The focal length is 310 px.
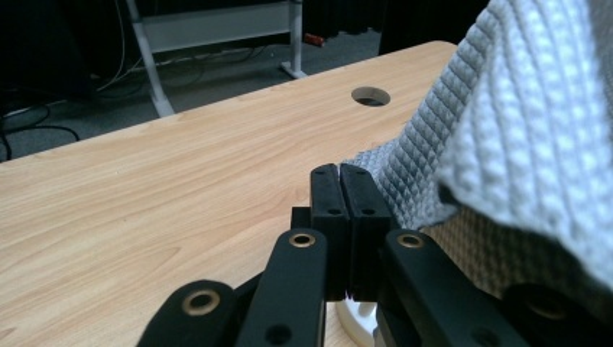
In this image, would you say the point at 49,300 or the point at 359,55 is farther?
the point at 359,55

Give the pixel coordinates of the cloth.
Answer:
[522,130]

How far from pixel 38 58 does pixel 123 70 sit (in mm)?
426

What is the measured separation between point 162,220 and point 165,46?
1.387 metres

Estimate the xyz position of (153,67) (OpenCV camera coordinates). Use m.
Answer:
(-0.669, -0.467, 1.365)

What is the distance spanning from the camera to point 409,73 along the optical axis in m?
0.453

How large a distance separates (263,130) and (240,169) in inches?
2.53

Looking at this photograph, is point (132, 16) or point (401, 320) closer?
point (401, 320)

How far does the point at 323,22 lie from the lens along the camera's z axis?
2.131 m

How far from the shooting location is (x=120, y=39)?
1.557m

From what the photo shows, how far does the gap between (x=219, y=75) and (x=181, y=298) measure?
6.020 feet

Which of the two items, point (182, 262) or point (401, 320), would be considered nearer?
point (401, 320)

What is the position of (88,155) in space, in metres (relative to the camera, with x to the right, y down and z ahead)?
(-0.208, -0.018, 0.297)

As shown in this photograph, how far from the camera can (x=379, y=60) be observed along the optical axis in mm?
479

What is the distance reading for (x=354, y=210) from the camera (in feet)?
0.265

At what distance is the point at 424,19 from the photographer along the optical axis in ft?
4.066

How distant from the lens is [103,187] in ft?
0.883

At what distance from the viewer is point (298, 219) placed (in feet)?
0.304
